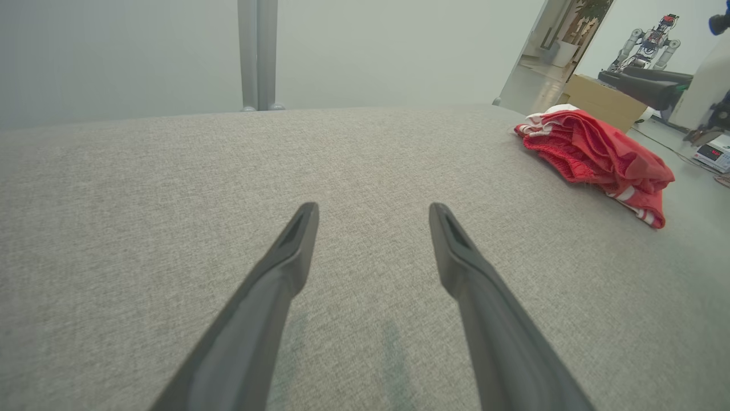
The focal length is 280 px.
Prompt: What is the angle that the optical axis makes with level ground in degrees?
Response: 40

